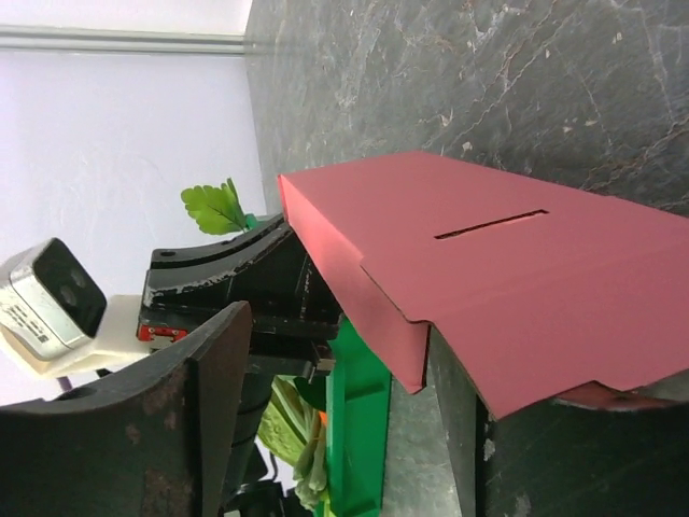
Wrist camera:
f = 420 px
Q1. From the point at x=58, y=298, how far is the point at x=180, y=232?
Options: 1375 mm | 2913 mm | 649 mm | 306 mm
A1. 649 mm

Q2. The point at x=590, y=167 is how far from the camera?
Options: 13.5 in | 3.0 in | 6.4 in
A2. 6.4 in

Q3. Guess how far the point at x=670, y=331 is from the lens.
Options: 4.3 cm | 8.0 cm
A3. 8.0 cm

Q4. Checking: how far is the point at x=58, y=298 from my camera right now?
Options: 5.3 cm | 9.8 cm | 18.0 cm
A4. 18.0 cm

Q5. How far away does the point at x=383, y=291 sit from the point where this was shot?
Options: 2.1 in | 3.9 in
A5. 3.9 in

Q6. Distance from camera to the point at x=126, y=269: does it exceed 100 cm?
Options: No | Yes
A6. No

